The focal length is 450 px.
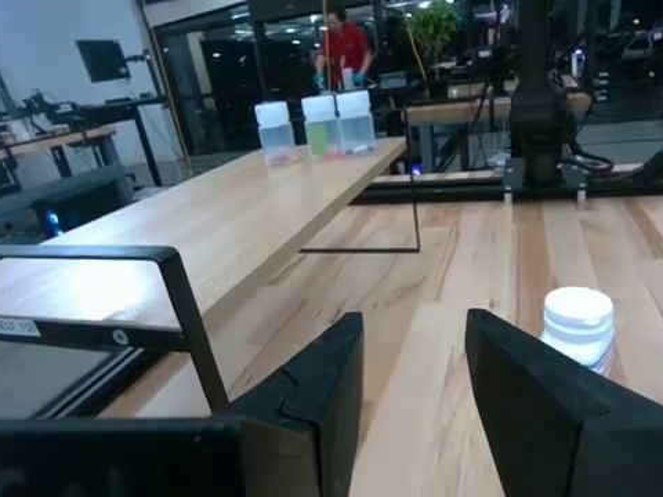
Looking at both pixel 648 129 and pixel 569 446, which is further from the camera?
pixel 648 129

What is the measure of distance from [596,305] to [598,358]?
0.032 m

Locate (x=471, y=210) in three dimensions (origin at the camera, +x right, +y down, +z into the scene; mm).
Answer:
(225, -61, 702)

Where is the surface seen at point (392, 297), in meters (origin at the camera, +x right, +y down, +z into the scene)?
(0.068, 0.053, 0.485)

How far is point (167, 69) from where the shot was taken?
145.07 inches

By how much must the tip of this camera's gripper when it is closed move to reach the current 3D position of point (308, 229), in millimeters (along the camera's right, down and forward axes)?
(-34, -32, 177)

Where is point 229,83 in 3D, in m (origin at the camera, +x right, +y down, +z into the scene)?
(-0.787, -1.292, 3.588)

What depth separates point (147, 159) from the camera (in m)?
3.363

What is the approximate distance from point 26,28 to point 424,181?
12.973 feet

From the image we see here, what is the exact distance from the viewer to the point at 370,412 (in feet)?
1.077

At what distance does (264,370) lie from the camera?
0.401 m

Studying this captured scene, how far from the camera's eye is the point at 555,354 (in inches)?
2.97

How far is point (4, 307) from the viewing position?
23.7cm

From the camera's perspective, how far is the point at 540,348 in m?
0.079

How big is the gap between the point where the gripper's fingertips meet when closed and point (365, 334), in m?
0.325

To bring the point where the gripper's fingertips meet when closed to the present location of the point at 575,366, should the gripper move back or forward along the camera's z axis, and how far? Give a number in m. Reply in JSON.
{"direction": "back", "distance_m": 0.037}

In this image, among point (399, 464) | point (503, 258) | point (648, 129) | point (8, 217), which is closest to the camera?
point (399, 464)

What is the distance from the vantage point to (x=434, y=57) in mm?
2352

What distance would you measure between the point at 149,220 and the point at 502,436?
319mm

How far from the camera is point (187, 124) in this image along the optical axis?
3.758 meters

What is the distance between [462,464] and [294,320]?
242 mm

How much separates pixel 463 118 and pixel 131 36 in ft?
10.307

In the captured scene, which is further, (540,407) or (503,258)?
(503,258)

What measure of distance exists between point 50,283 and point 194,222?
0.097m

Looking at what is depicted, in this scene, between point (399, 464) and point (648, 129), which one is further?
point (648, 129)

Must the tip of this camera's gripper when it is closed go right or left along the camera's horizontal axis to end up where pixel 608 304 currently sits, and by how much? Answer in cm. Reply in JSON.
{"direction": "right", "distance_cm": 15.1}

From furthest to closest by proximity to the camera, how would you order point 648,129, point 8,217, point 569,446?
point 648,129
point 8,217
point 569,446
